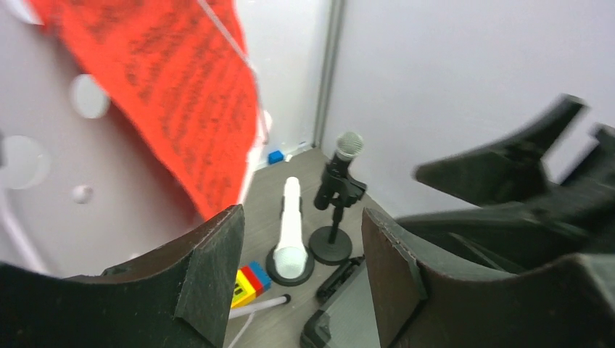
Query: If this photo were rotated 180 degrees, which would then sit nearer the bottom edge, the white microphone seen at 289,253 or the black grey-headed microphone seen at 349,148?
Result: the black grey-headed microphone
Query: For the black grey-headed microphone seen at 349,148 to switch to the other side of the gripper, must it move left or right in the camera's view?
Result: left
